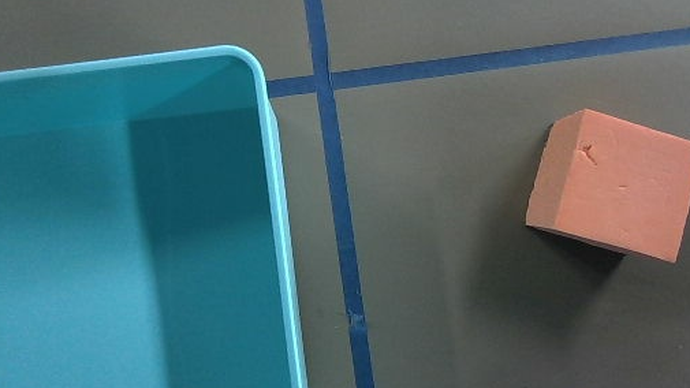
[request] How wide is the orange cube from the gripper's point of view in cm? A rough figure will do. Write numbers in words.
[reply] eight centimetres
